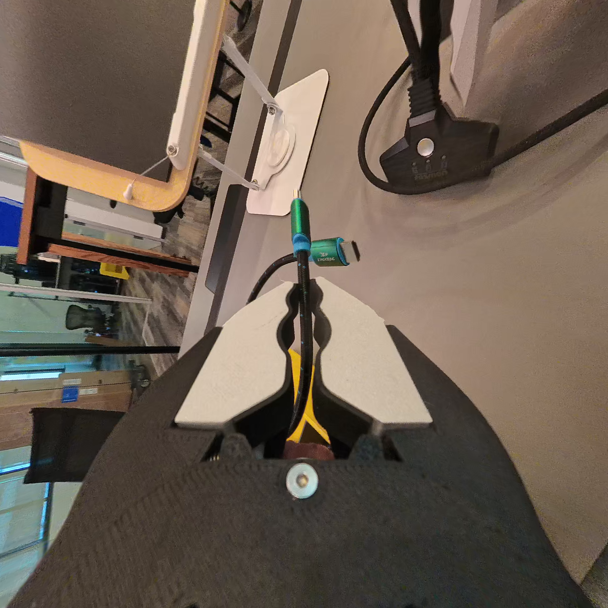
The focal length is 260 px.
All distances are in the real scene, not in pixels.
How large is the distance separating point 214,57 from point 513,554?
1.521 feet

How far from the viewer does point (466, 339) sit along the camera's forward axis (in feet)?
0.713

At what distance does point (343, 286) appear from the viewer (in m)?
0.322

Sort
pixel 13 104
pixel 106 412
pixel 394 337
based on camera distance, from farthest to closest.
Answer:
pixel 106 412 → pixel 13 104 → pixel 394 337

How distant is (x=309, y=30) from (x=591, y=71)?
445 millimetres

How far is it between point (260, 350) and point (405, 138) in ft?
0.801

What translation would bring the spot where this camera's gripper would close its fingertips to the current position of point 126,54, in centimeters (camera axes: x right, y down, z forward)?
(-21.8, -29.6, 17.1)

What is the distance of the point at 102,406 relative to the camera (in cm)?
307.4

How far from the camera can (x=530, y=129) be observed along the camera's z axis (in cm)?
20.1

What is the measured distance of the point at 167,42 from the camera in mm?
308

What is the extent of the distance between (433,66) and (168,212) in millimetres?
1810

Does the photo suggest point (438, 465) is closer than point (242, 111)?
Yes

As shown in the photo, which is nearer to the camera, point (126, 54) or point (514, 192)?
point (514, 192)

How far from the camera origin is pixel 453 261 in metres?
0.232

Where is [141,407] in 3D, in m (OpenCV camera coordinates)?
(-0.042, 0.027, 0.066)

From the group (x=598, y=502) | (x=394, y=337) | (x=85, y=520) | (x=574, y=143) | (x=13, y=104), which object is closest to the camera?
(x=85, y=520)

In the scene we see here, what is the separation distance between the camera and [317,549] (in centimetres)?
4.1

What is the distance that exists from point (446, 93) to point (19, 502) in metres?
6.491

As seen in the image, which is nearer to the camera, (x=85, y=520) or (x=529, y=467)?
(x=85, y=520)

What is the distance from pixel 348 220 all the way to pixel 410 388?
290mm

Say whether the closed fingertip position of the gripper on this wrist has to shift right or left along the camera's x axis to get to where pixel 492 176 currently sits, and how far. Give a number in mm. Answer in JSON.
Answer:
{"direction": "right", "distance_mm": 160}

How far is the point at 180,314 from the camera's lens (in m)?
2.847

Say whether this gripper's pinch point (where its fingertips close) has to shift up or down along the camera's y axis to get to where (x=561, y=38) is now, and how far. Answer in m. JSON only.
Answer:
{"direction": "up", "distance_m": 0.191}

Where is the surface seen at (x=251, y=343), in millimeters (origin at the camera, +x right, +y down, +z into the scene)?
(-18, 13, 86)

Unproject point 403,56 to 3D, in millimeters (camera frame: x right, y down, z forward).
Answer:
(115, -286, 295)

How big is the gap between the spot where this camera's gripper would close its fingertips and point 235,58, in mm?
418

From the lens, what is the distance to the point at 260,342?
87 mm
